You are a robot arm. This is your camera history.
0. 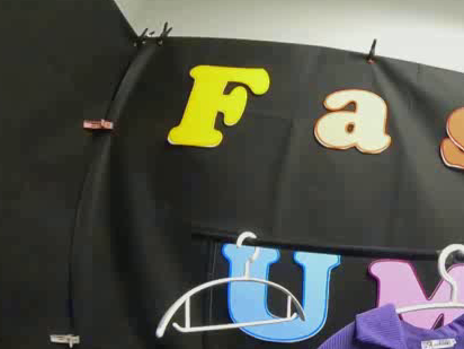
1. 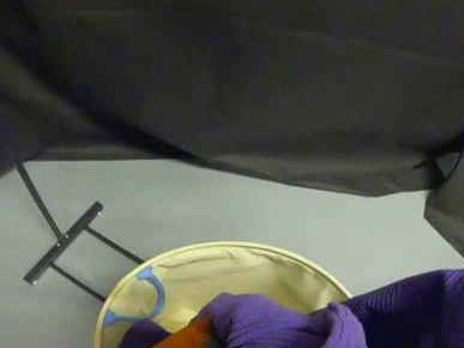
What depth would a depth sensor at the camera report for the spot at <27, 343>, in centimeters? 70.2 centimetres
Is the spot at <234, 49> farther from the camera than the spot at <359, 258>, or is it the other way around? the spot at <359, 258>
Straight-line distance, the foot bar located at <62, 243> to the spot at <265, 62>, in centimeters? 63.5 centimetres
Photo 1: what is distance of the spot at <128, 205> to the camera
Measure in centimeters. 87.9 centimetres
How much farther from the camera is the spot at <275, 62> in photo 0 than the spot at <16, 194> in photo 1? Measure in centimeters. 27.8 centimetres
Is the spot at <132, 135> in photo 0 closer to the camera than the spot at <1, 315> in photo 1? no
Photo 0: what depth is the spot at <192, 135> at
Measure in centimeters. 114.7 centimetres
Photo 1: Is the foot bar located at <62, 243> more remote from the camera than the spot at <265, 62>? yes
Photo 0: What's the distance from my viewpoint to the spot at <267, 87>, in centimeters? 115.2 centimetres
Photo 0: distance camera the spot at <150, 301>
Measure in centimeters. 100.4 centimetres
